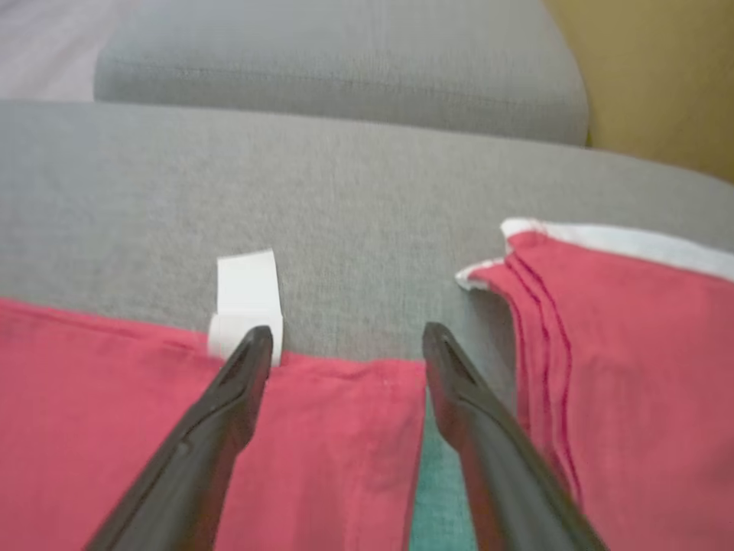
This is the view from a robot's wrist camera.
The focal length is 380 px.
Q1. From where this photo was taken, how far away is the spot at pixel (196, 461) in cm? Return JSON.
A1. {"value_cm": 6}

Q2. In this picture, how far from the camera is the spot at pixel (489, 300) in cm? Return JSON.
A2. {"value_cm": 17}

Q3. Q: distance between the spot at pixel (489, 300) and the spot at pixel (632, 265) in cm? Return JSON.
A3. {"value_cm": 6}

Q4. When you look at this photo, can you tell me which of the two, the spot at pixel (47, 190) or the spot at pixel (690, 86), is positioned farther away from the camera that took it? Return JSON.
A4. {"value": "spot at pixel (690, 86)"}

Q5. The spot at pixel (632, 265) or the spot at pixel (323, 402), farther from camera? Return JSON.
A5. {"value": "spot at pixel (632, 265)"}

Q6. Does the spot at pixel (164, 161) fall at a range of less than 10 cm from the camera? Return JSON.
A6. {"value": false}

Q7. What's the as-the-crow-flies distance from the spot at pixel (196, 461) to the spot at pixel (47, 190) in cm? Return JSON.
A7. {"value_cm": 20}

